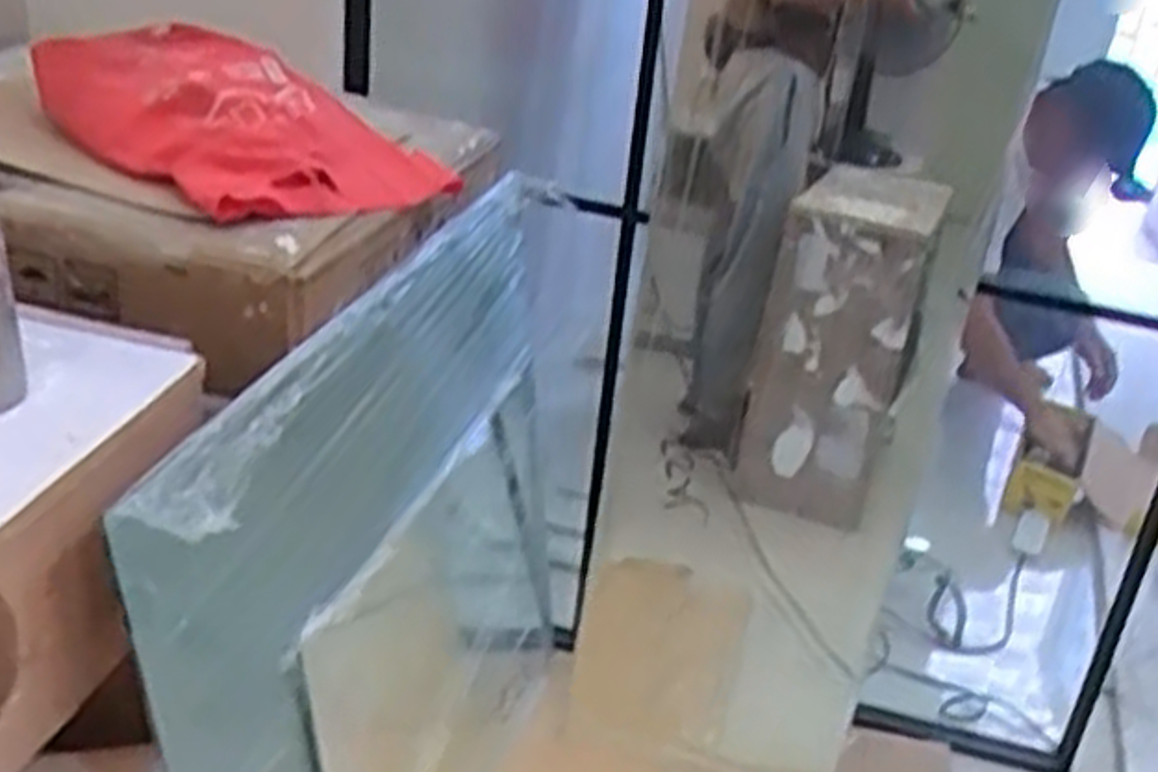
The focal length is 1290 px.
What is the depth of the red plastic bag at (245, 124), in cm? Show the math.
Opposite edges: (50, 37), (392, 211)
Physical size ≈ 41.1 cm
Size in pixels = √((392 - 50)² + (211 - 37)²) = 384 px
Distance from the camera = focal length · physical size / size in pixels = 1290 · 41.1 / 384 = 138.1 cm
